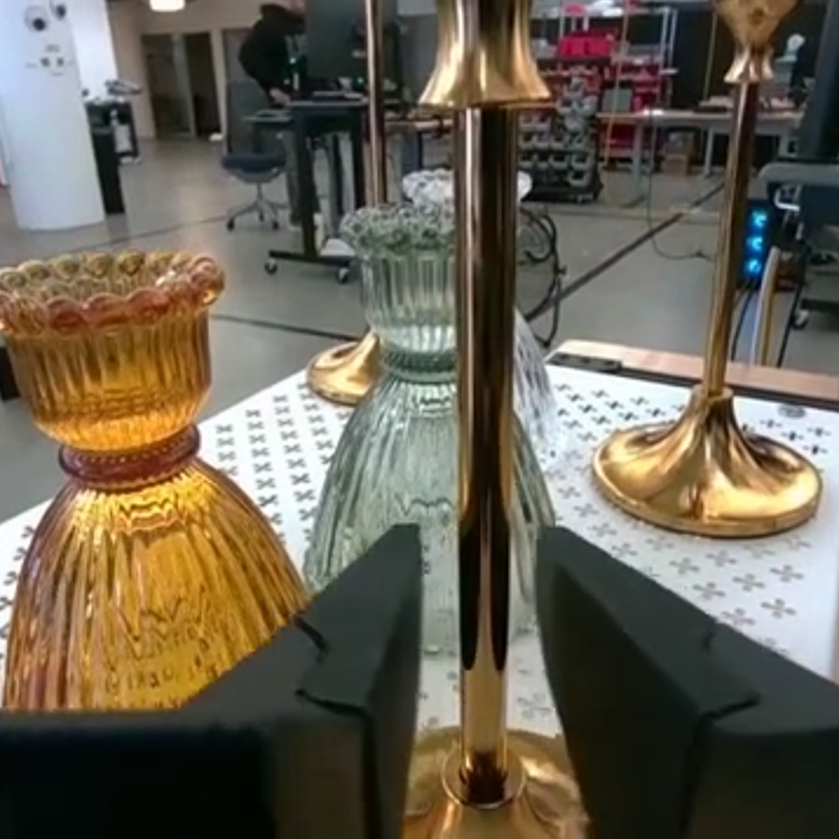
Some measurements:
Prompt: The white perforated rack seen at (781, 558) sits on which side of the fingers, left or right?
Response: Right

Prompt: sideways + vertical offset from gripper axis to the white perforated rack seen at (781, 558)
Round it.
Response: 9 centimeters to the right and 5 centimeters down

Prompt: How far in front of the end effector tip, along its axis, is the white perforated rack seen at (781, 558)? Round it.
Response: 8 centimeters

